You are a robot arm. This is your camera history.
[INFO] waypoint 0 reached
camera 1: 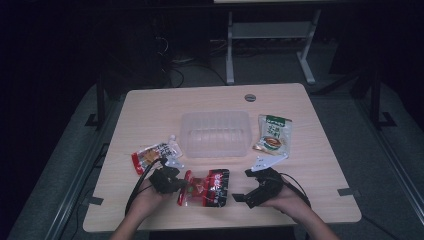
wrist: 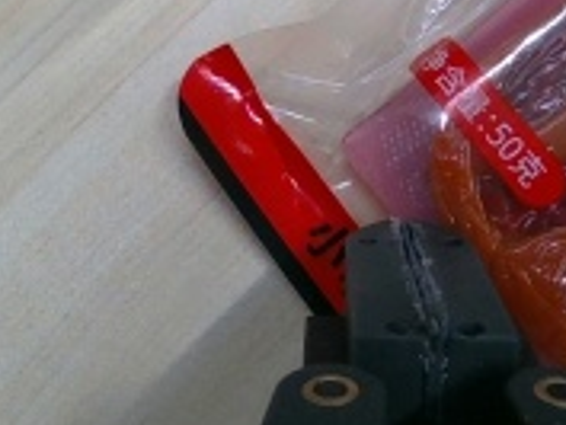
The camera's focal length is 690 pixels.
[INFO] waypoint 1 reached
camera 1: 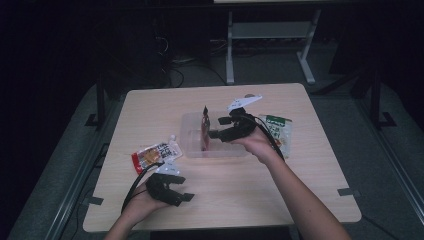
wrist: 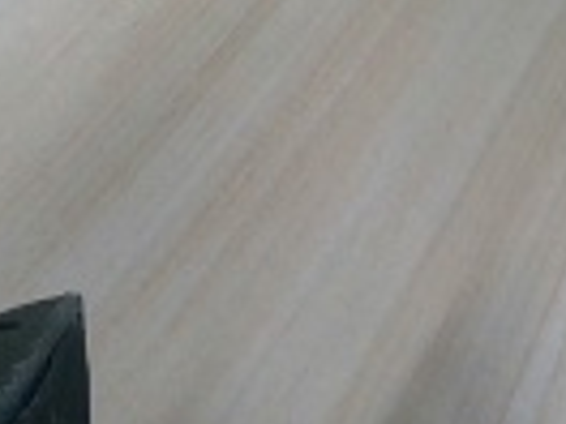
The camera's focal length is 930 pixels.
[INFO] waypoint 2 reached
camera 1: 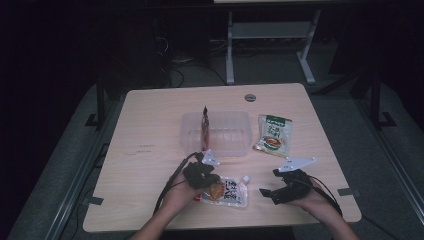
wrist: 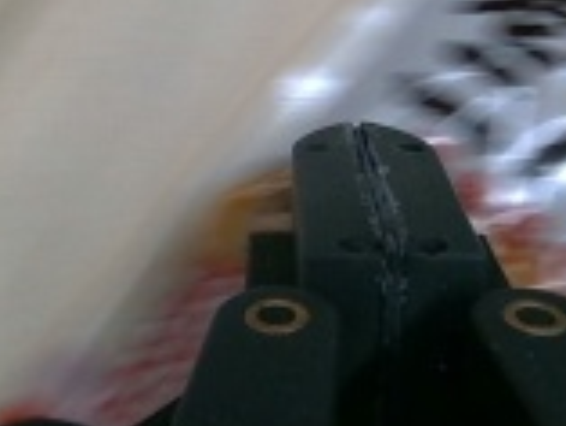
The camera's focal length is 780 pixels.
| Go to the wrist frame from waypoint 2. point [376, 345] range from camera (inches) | 3.0 |
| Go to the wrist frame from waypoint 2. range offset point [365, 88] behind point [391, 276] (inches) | 2.6 |
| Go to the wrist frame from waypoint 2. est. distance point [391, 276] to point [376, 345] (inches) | 0.3 |
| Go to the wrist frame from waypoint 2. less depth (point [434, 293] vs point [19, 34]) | point [434, 293] |
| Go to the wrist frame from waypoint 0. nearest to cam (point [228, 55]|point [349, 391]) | point [349, 391] |
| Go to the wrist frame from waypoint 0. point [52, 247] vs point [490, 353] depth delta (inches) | 1.7 |
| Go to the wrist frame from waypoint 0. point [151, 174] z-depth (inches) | 4.6 |
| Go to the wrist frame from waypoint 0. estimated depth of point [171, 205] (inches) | 4.6 |
